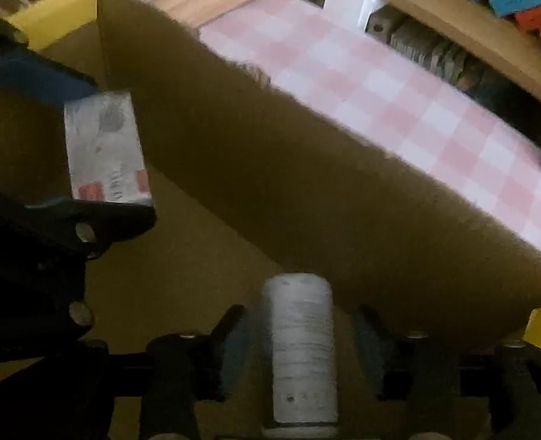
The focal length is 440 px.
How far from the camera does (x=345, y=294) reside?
202 millimetres

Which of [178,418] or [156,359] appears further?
[156,359]

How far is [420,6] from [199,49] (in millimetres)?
266

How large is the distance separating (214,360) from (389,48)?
1.097 ft

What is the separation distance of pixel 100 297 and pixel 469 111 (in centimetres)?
29.7

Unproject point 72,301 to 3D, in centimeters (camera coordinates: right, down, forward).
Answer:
(-5.0, 2.1, 10.4)

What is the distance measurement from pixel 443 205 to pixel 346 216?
0.144ft

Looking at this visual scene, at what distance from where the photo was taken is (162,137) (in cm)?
22.4

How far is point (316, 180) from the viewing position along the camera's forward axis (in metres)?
0.16

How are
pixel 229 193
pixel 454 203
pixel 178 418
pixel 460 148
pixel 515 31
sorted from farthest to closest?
1. pixel 515 31
2. pixel 460 148
3. pixel 229 193
4. pixel 454 203
5. pixel 178 418

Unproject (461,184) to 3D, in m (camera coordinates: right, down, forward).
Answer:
(0.129, -0.024, 0.282)

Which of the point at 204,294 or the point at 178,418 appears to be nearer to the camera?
the point at 178,418

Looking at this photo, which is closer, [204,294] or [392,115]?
[204,294]

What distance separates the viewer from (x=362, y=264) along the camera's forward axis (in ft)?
0.58

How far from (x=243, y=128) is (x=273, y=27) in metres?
0.22

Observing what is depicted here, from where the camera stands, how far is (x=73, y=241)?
11.3 centimetres

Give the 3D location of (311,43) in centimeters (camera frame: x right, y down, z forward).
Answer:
(3.2, -14.3, 34.2)

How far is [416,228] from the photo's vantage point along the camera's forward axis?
0.14m

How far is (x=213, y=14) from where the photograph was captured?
333 mm

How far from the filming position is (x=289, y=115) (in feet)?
0.49

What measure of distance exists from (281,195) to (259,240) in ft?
0.15

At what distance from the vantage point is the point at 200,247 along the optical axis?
0.23 metres

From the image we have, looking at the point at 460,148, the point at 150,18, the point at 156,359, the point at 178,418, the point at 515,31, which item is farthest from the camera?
the point at 515,31
